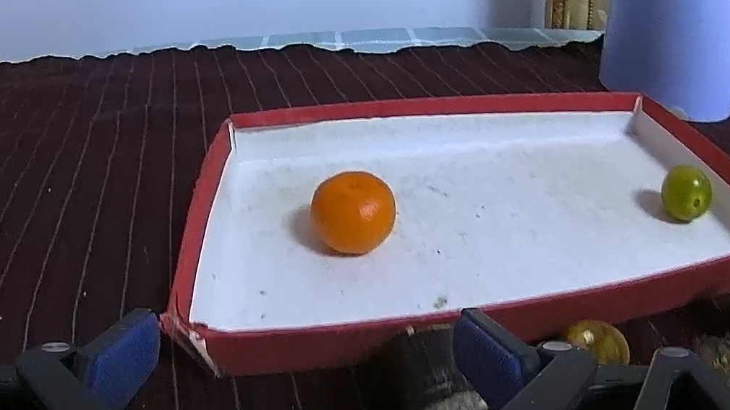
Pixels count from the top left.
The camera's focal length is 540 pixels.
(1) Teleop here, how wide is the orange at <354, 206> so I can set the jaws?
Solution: The real-world width of the orange at <354, 206> is close to 42 millimeters.
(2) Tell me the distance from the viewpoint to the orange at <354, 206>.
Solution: From the viewpoint of this photo, the orange at <354, 206> is 257 millimeters away.
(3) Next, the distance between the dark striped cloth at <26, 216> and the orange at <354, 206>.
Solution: The real-world distance between the dark striped cloth at <26, 216> and the orange at <354, 206> is approximately 217 millimeters.
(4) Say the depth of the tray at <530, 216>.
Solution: From the viewpoint of this photo, the tray at <530, 216> is 287 millimeters away.
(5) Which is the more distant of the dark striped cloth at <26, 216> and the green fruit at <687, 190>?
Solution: When the dark striped cloth at <26, 216> and the green fruit at <687, 190> are compared by camera distance, the farther is the dark striped cloth.
